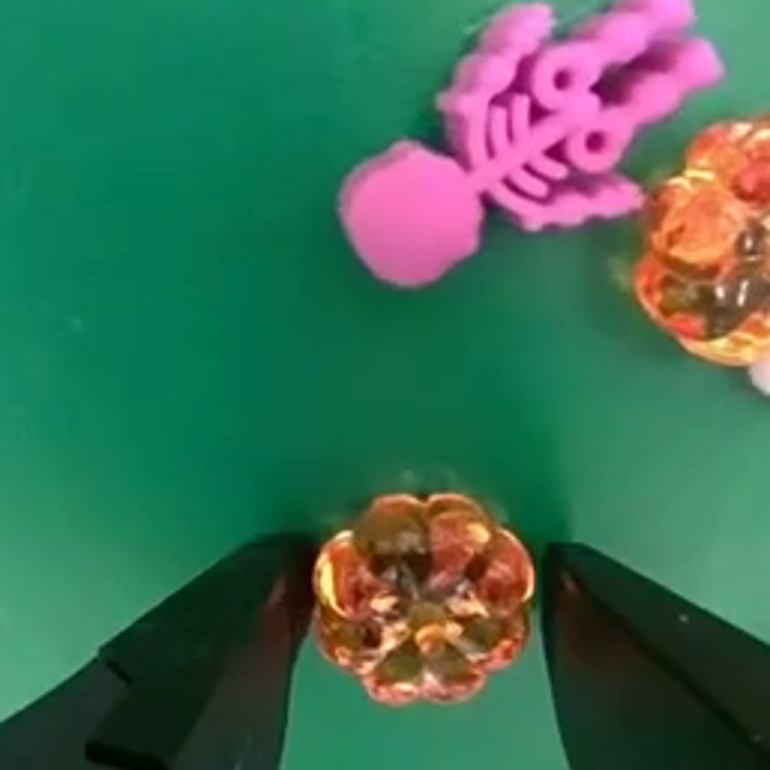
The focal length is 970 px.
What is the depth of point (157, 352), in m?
0.088
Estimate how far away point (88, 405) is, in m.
0.090
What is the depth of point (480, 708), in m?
0.103
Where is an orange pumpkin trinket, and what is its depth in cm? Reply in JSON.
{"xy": [417, 600], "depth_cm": 9.3}
